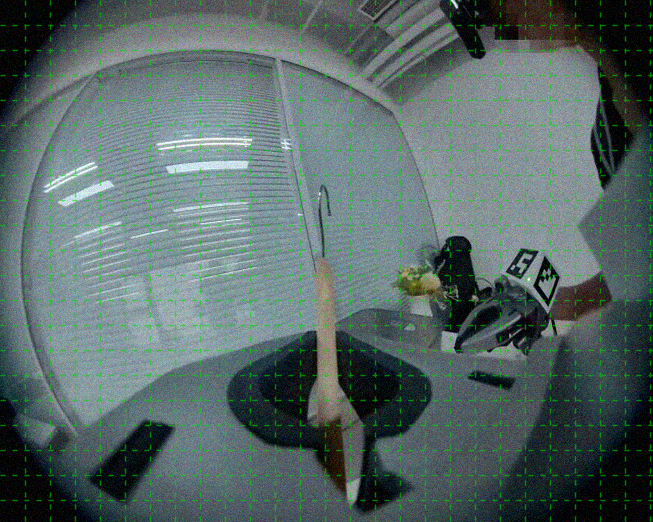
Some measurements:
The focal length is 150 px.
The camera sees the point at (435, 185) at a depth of 1051mm.
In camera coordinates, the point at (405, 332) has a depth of 367mm.
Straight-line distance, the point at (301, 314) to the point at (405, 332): 303mm.
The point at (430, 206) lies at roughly 1117mm from the camera.
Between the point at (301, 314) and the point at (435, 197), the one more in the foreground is the point at (301, 314).
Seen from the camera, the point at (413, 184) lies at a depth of 1003mm.
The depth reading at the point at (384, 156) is 830mm.
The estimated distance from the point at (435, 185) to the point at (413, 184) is 256mm.
